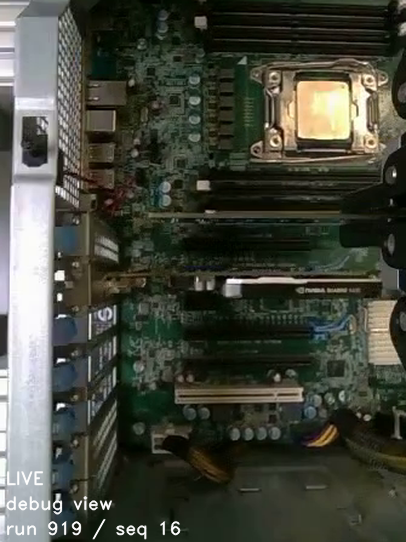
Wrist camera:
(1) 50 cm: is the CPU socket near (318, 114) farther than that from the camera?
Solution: nope
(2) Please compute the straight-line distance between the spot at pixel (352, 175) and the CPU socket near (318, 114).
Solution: Approximately 4.9 cm.
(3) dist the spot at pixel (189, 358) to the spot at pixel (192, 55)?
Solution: Around 21.6 cm, point to point.
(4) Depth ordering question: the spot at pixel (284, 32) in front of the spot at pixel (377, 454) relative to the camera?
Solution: nope
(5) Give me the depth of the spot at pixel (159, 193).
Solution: The depth is 33.4 cm.
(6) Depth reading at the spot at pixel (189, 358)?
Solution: Approximately 33.0 cm.
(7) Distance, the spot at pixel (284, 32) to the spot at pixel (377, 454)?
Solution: I get 28.6 cm.
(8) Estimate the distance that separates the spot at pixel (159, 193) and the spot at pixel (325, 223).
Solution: 12.0 cm
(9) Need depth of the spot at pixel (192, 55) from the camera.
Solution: I'd estimate 33.9 cm.
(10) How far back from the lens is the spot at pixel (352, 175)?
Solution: About 33.7 cm.
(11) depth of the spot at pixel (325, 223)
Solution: Close to 33.8 cm.
